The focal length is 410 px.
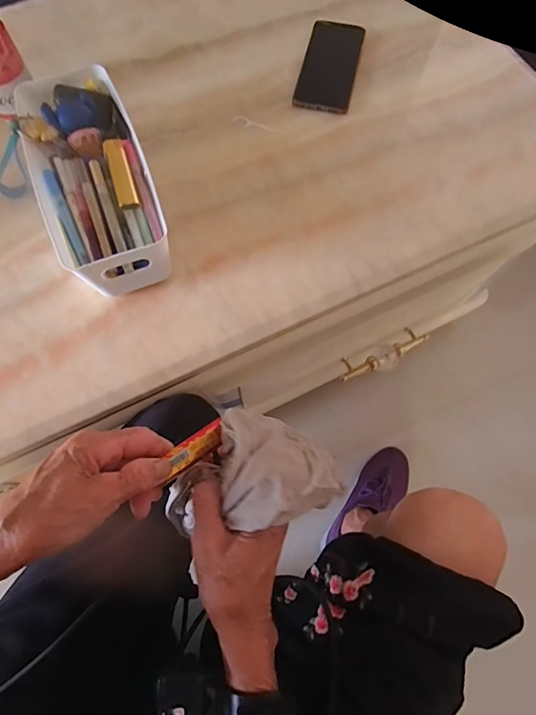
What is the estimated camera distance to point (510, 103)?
0.551 meters

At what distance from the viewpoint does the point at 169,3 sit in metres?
0.633

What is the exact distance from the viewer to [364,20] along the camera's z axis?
0.606 meters

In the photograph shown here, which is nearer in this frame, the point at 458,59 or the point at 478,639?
the point at 478,639

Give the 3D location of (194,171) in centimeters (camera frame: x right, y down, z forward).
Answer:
(-9.3, -23.4, 51.9)

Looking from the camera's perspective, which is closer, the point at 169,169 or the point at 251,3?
the point at 169,169

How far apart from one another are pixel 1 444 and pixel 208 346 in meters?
0.222

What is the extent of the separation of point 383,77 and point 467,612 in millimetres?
638

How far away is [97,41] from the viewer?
1.948 ft

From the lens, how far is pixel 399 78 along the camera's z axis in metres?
0.575

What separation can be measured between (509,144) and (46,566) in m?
0.688

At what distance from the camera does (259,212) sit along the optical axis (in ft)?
1.645

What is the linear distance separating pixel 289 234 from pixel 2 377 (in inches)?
13.73

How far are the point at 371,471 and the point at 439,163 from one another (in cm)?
53.3

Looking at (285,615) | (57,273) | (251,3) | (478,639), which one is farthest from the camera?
(251,3)

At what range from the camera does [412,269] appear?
47.7 centimetres

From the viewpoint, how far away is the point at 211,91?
57.0 cm

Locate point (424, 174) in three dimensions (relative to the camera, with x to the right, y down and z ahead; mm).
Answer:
(197, -230, 520)

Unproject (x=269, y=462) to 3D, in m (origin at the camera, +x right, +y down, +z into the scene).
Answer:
(0.001, 0.075, 0.293)

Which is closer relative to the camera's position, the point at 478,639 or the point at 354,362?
the point at 478,639

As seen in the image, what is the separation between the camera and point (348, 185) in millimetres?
515

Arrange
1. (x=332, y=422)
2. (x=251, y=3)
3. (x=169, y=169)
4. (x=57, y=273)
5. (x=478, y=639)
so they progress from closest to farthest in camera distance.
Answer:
(x=478, y=639), (x=57, y=273), (x=169, y=169), (x=251, y=3), (x=332, y=422)

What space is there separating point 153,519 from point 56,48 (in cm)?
66.1
